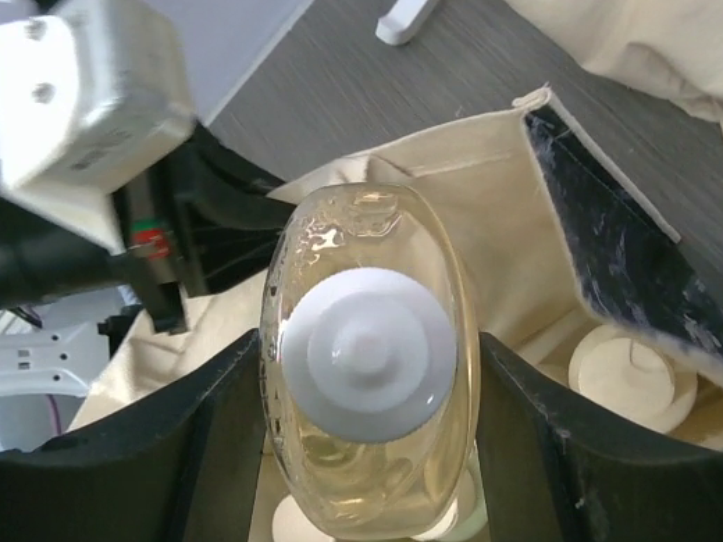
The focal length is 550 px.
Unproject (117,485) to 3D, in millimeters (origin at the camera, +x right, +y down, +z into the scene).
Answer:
(-29, 26, 65)

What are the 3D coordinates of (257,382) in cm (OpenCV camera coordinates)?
(-2.5, 2.7, 13.0)

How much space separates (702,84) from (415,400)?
0.337 metres

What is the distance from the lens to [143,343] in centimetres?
28.4

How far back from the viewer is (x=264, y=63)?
66.3cm

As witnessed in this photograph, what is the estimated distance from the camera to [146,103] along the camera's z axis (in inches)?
5.67

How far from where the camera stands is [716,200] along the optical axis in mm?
404

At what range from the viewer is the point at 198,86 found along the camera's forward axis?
704 millimetres

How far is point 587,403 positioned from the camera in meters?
0.092

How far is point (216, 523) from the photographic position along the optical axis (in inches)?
3.95

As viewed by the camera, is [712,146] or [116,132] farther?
[712,146]

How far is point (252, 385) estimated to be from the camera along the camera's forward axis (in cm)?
12.7

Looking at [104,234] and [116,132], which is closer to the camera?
[116,132]

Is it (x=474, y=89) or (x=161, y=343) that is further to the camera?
(x=474, y=89)

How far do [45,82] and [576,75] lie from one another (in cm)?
44.2

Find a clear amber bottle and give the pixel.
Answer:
(364, 353)

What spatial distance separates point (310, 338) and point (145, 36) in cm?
10.0
